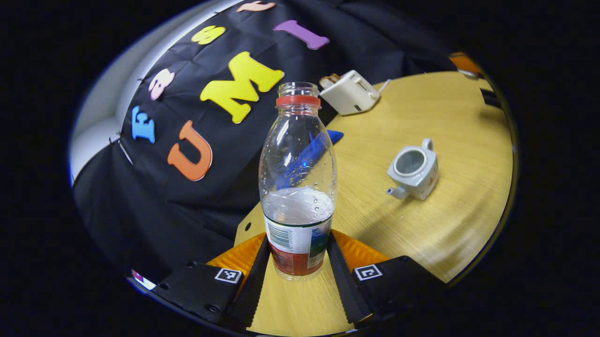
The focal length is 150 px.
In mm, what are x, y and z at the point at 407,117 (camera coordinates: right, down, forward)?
(271, -151, 278)

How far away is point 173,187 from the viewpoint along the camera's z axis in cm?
59.8

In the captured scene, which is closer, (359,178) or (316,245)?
(316,245)

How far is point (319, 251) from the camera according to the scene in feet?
0.348

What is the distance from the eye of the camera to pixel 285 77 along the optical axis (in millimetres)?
523

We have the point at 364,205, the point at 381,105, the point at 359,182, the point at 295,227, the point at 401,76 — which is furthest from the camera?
the point at 401,76

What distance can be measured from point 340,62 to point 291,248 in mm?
829

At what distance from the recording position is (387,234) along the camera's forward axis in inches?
6.46

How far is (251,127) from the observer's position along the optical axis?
0.592 metres

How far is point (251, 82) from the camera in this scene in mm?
529

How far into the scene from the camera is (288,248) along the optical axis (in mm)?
97

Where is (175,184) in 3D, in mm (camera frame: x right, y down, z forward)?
(-678, 88, 599)

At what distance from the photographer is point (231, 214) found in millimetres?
720

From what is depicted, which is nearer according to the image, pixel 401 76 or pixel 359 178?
pixel 359 178

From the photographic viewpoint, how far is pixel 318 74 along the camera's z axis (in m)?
0.525

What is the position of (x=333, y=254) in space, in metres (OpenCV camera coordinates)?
(0.027, 0.076, 0.098)

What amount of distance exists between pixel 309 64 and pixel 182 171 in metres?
0.855

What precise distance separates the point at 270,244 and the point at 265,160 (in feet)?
0.271

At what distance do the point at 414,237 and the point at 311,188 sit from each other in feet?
0.552

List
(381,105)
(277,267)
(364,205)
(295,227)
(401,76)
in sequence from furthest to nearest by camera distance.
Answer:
(401,76)
(381,105)
(364,205)
(277,267)
(295,227)

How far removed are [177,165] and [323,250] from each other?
0.823 metres

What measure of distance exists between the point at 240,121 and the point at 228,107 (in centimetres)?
10.0

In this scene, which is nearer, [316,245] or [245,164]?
[316,245]
